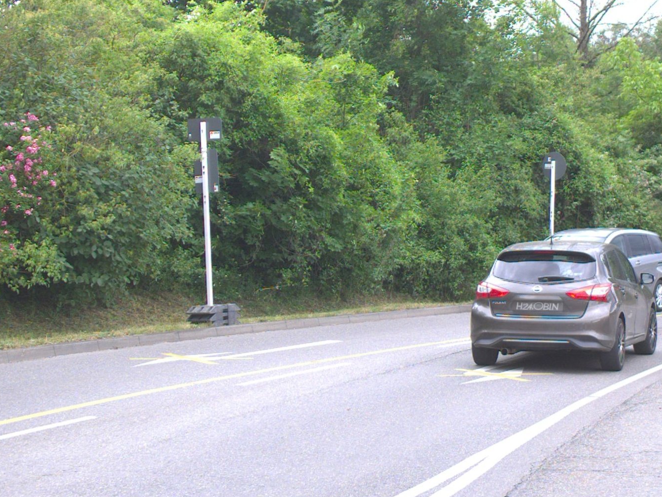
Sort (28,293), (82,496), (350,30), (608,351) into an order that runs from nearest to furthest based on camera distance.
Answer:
(82,496) → (608,351) → (28,293) → (350,30)

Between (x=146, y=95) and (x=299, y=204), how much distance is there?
5583 mm

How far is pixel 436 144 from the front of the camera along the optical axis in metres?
36.8

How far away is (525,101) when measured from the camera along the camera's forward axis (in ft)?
128

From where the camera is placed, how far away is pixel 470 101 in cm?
3654

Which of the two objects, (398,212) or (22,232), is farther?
(398,212)

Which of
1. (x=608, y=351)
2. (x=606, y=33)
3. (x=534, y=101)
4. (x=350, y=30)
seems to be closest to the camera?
(x=608, y=351)

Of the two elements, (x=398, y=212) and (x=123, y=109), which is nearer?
(x=123, y=109)

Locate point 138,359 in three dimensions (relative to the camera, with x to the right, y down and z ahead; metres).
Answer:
(-2.36, 1.35, 20.80)

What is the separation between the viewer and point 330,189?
2878 cm

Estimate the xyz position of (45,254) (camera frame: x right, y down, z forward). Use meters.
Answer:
(-3.74, 0.08, 22.22)

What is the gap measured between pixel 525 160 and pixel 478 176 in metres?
1.73

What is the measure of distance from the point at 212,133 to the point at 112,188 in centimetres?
219

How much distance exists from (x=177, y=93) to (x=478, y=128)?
11605 mm

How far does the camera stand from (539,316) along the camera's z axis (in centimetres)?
1929

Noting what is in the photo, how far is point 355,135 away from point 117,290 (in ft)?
21.9

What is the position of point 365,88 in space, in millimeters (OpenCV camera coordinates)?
(615, -2870, 30646)

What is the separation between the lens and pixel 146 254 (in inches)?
946

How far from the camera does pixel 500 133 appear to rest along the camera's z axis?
1433 inches

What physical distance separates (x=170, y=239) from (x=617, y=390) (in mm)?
8307

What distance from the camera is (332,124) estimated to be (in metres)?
28.4

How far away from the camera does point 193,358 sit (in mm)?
20957

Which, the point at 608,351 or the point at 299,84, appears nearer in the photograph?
the point at 608,351
